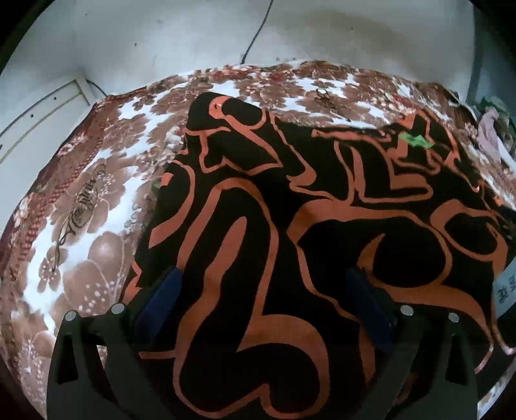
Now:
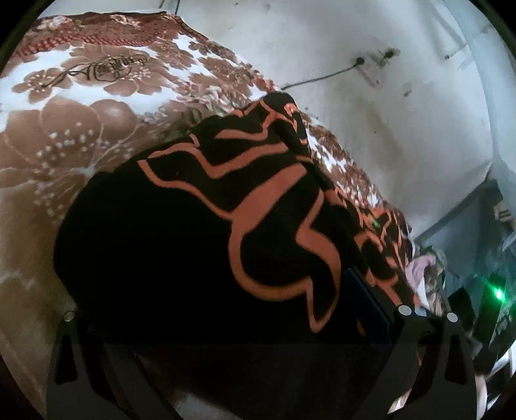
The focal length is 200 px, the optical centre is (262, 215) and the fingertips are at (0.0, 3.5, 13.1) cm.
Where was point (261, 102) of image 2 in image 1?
[186, 131]
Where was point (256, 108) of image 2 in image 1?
[188, 140]
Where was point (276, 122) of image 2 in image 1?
[210, 141]
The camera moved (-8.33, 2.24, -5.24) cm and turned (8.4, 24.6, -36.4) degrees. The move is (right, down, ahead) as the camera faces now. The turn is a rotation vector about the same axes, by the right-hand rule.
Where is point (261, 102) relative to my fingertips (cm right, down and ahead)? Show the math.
Same point in image 1: (186, 131)
Lens distortion: large, but it mostly cancels out here
Corrected for the turn = (186, 131) rotated by (-8.4, -24.6, 36.4) degrees = (154, 88)
Parallax in x = 154 - 261 = -107 px
Pixels from centre = 154 - 262 = -108 px
Depth = (focal length · move right - pixels from centre · move ahead) / parallax = (200 · (-8.33) - (-108) · (-5.24)) / (-107) = (-1666 - 565.92) / (-107) = -2231.92 / (-107) = 20.9 cm
Right of the camera ≈ -0.1 cm
Down from the camera ≈ -13.2 cm
From the fingertips = (right, down, depth) - fingertips = (-0.1, -13.2, 20.9) - (0.0, 3.5, 13.1) = (-0.1, -16.7, 7.8) cm
Would closing now pinch that exact spot? no
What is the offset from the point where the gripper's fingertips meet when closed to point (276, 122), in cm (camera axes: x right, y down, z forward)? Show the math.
Same point in image 1: (210, 141)
Lens distortion: small
Corrected for the turn = (210, 141) rotated by (-8.4, -24.6, 36.4) degrees = (170, 116)
Parallax in x = 170 - 276 = -106 px
Pixels from centre = 170 - 262 = -92 px
Depth = (focal length · move right - pixels from centre · move ahead) / parallax = (200 · (-8.33) - (-92) · (-5.24)) / (-106) = (-1666 - 482.08) / (-106) = -2148.08 / (-106) = 20.3 cm
Right of the camera ≈ 1.5 cm
Down from the camera ≈ -10.2 cm
From the fingertips = (right, down, depth) - fingertips = (1.5, -10.2, 20.3) - (0.0, 3.5, 13.1) = (1.5, -13.7, 7.2) cm
Would closing now pinch that exact spot? no
